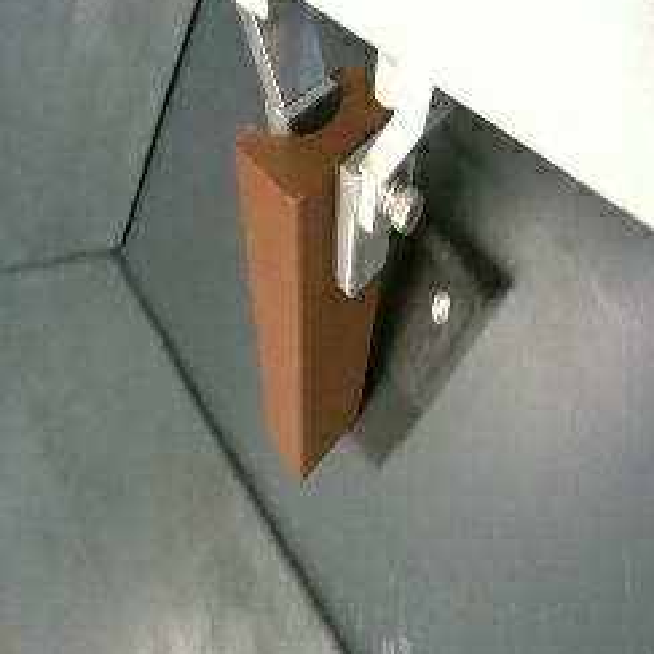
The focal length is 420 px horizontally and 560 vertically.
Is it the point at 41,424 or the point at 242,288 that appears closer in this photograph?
the point at 242,288

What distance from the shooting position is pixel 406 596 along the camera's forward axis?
0.929 ft

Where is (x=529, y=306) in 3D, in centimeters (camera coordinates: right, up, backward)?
(10.8, 0.8, -22.7)

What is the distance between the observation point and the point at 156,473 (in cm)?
34.6

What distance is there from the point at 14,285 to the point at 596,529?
505 millimetres

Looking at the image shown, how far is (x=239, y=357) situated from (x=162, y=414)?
84 mm

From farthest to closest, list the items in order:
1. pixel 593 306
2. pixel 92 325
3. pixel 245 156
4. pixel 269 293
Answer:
1. pixel 92 325
2. pixel 593 306
3. pixel 269 293
4. pixel 245 156

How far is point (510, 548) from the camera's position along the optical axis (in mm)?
244

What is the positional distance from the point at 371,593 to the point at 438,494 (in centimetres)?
8.2

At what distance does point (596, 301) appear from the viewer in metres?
0.210

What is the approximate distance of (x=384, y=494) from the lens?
28.4cm

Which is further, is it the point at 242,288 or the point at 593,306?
the point at 242,288

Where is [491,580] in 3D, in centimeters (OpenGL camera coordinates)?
(9.8, -11.3, -25.1)

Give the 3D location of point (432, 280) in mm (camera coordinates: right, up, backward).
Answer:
(62, 21, -246)

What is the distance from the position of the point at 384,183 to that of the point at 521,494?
0.607 feet

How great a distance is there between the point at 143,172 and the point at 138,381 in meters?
0.148

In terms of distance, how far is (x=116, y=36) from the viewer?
1.081ft

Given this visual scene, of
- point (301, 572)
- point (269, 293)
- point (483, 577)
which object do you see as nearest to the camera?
point (269, 293)

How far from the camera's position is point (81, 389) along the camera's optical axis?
371 mm

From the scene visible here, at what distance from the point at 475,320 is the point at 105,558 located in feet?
1.011

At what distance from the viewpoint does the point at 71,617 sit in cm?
31.2

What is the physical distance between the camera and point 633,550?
21.2 centimetres

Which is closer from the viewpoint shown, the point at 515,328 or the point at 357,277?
the point at 357,277
